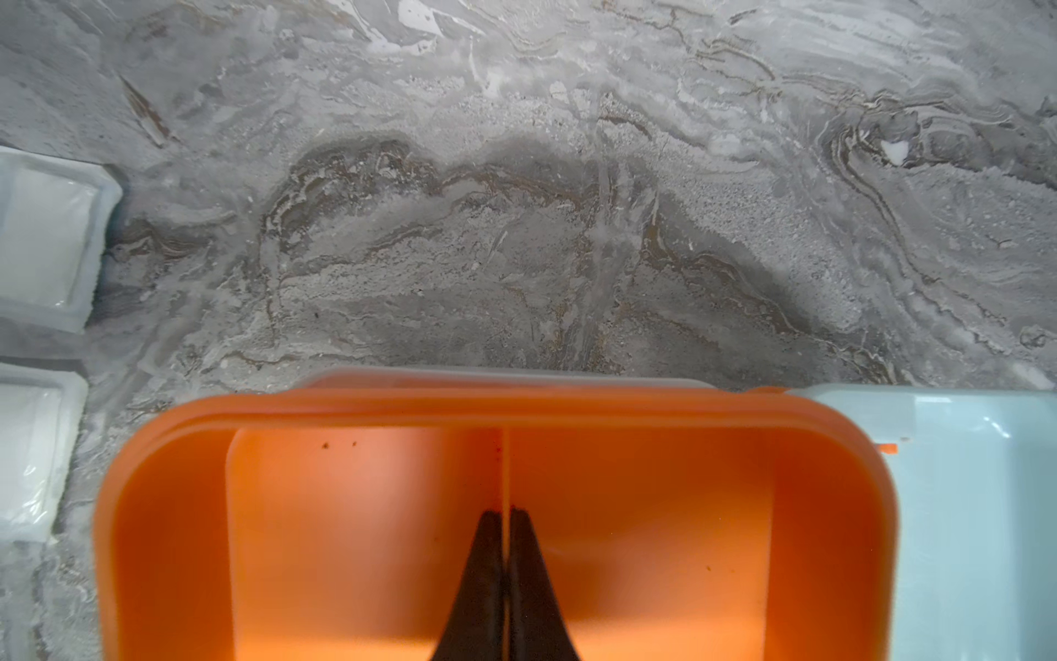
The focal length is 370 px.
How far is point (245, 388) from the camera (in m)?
0.231
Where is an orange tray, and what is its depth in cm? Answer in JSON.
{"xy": [288, 513], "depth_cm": 10.6}
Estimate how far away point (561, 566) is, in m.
0.107
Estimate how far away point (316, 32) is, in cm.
25.4
